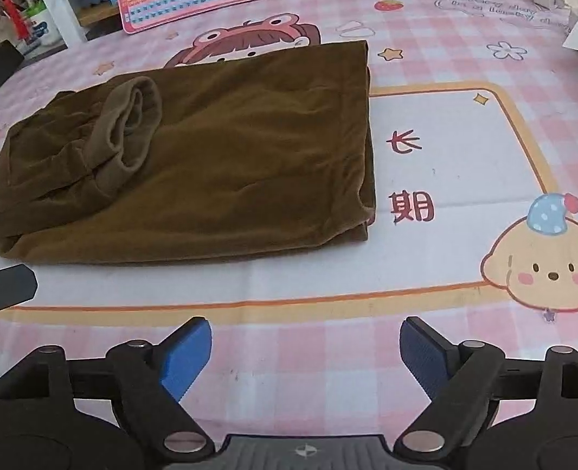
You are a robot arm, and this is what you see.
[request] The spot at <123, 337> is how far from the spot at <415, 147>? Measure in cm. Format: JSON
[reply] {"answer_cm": 23.9}
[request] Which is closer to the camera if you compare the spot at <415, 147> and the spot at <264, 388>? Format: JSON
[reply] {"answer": "spot at <264, 388>"}
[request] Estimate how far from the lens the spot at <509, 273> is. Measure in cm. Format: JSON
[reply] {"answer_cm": 20.7}
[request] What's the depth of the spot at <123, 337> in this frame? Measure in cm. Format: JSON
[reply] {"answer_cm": 23.5}
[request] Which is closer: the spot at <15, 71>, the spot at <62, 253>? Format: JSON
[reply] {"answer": "spot at <62, 253>"}
